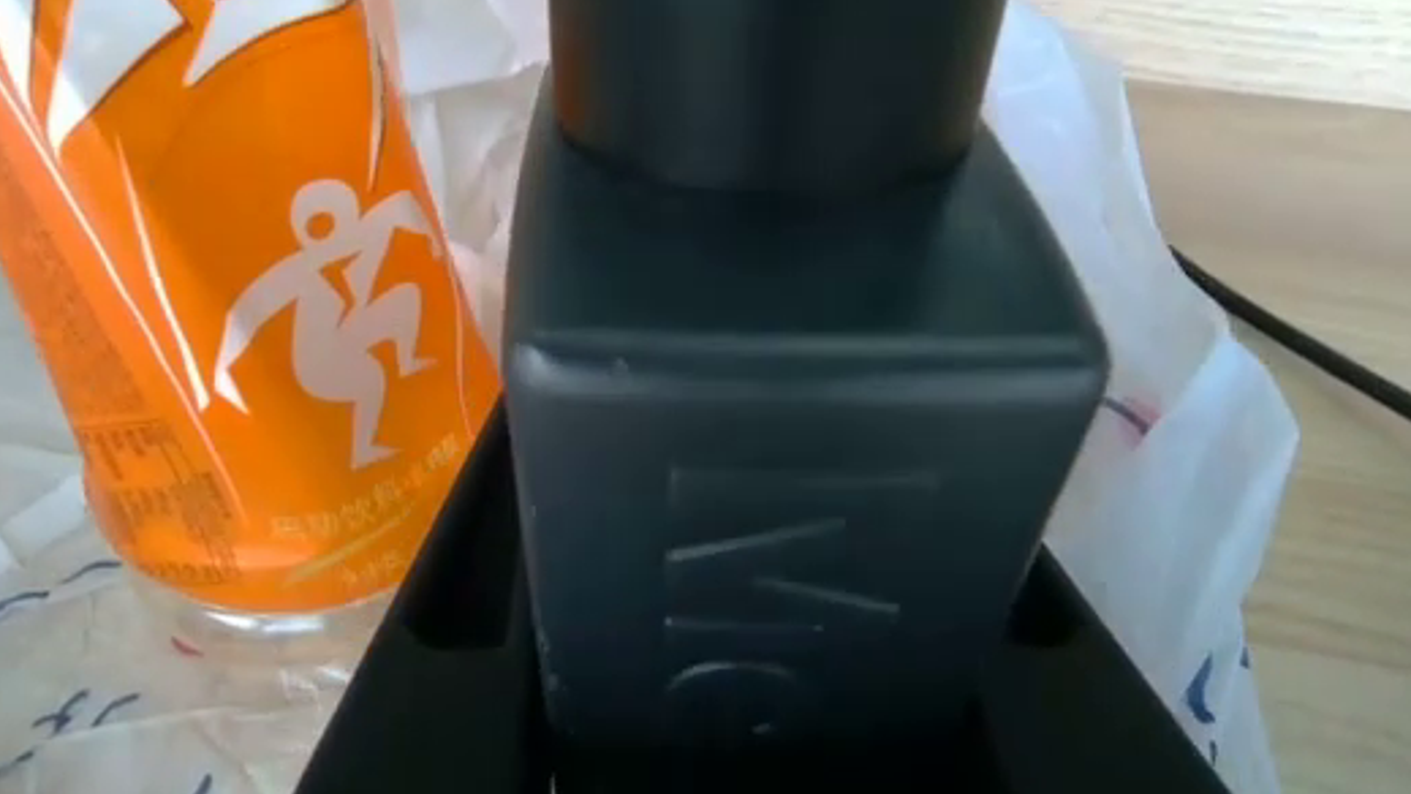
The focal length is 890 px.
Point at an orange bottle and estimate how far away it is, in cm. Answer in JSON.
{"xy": [145, 63], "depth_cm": 8.1}
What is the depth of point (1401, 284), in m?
0.248
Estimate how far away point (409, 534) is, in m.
0.129
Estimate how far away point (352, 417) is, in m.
0.113
